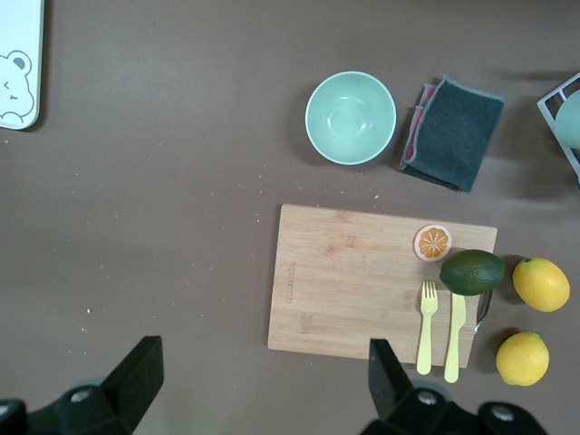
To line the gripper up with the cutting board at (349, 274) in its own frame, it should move 10.2 cm right and 6.8 cm down.
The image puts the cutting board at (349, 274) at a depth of 54.0 cm.
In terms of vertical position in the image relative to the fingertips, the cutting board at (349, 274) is further up.
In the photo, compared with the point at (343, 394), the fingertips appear higher.
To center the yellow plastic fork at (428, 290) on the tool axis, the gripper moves 22.2 cm right and 9.2 cm down.
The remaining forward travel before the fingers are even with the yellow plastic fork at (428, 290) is 36.0 cm.
